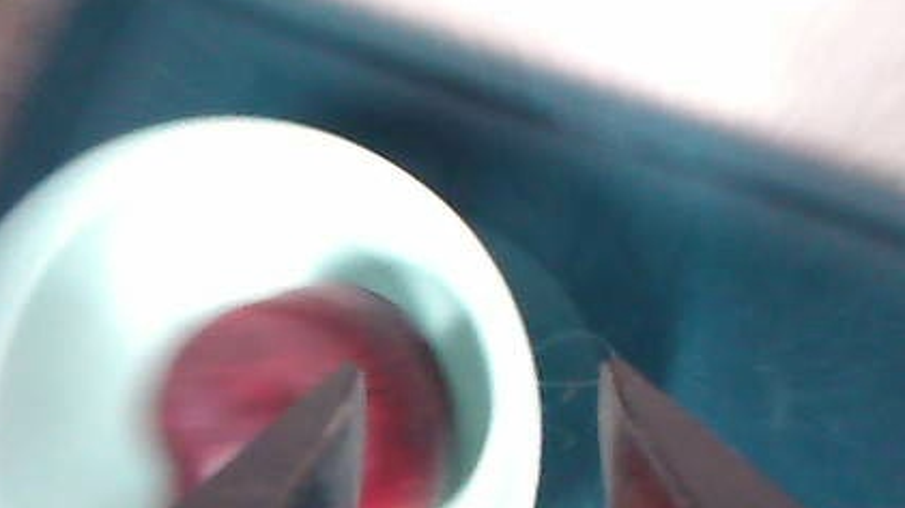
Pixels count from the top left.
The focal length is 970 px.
[request] Left/right offset of the bowl at pixel column 52, row 401 with respect to the end effector in m?
[reply] Left by 0.096m
[request] Left/right offset of the plum at pixel column 259, row 364 with respect to the end effector in m?
[reply] Left by 0.043m
[request] What's the forward offset of the plum at pixel column 259, row 364 from the fingertips along the tool axis in m?
[reply] 0.059m
